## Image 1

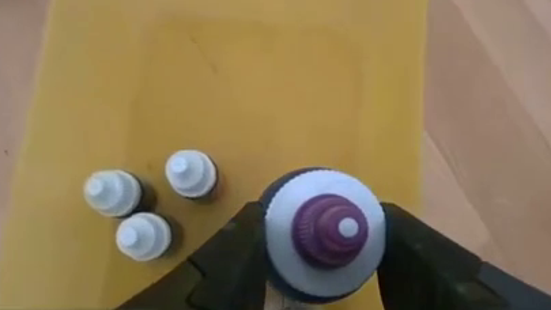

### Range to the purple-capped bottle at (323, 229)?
Roughly 8.6 cm.

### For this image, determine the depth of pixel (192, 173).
16.1 cm, roughly.

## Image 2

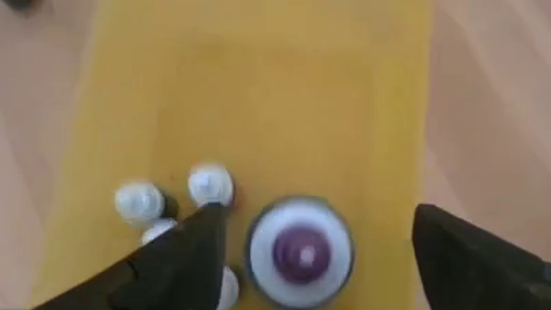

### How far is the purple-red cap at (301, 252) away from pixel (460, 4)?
About 18.2 cm.

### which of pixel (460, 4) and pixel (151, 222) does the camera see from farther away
That's pixel (460, 4).

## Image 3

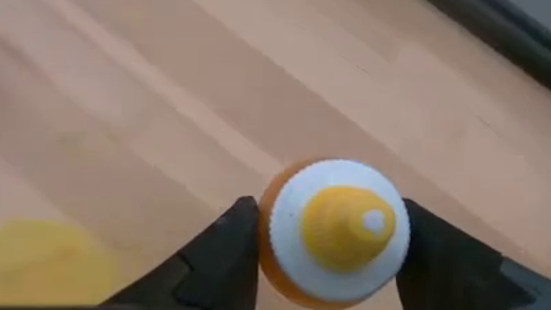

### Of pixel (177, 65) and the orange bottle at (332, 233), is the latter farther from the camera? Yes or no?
No

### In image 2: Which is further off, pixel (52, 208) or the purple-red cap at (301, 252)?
Pixel (52, 208).

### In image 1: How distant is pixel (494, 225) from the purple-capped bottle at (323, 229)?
14.1 cm

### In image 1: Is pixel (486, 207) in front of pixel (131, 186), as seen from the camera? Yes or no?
No

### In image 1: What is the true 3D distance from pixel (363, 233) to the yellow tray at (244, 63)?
13.9 cm or so.

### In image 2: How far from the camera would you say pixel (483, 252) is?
That's 7.5 cm.

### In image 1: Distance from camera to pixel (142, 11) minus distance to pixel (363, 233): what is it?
Roughly 12.8 cm farther from the camera.

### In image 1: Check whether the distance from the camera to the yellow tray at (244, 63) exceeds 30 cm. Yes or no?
No

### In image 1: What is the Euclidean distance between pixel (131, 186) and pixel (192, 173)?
It comes to 2.6 cm.

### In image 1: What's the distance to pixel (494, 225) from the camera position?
Depth: 19.4 cm.

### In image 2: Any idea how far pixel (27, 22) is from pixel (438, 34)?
That's roughly 21.9 cm.

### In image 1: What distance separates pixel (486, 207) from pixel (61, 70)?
Around 20.7 cm, point to point.

